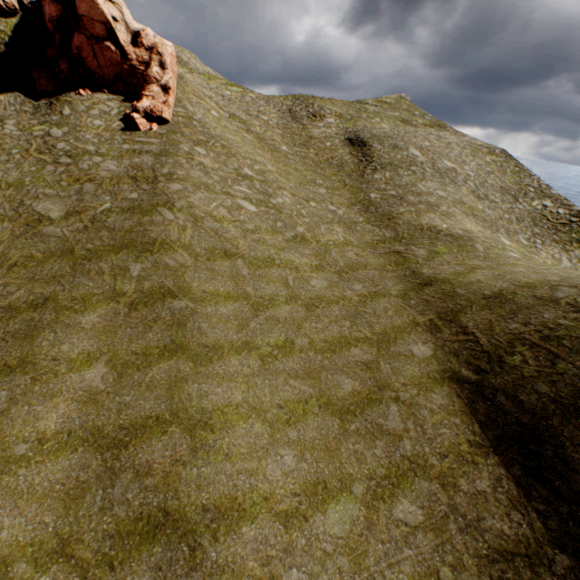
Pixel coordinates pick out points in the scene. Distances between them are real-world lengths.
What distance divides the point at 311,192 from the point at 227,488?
23630mm

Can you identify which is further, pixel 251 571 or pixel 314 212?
pixel 314 212

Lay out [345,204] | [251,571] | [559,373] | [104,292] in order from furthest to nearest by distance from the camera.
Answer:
[345,204]
[104,292]
[559,373]
[251,571]

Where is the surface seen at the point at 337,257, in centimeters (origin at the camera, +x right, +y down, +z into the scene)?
(340, -230, 2070)

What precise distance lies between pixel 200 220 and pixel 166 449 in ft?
42.2

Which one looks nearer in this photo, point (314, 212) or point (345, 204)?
point (314, 212)

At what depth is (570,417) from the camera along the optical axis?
35.8 ft

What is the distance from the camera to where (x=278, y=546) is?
9.39 m

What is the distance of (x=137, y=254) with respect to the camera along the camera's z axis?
15688mm

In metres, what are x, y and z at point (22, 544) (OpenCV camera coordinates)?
(-7.92, 7.52, 8.58)

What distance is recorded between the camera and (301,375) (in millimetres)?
13586

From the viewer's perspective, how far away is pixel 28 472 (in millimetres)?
9602

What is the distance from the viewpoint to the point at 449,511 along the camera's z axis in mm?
10445

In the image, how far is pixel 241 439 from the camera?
11031 mm

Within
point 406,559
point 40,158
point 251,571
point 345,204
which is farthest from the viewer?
point 345,204

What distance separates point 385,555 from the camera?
9.73m

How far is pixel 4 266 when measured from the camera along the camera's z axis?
14.7m

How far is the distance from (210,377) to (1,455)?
23.2 feet

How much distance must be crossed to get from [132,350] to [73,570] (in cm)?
707

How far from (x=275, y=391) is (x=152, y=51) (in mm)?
30063

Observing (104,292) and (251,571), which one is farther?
(104,292)

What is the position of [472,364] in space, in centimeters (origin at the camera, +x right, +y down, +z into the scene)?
(855, 350, 1358)

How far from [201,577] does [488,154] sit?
53.3 m
